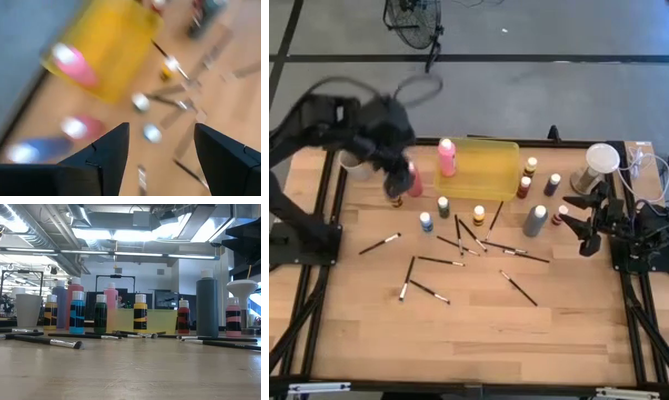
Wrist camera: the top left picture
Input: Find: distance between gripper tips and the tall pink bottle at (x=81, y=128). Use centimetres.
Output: Something like 22.6 centimetres.
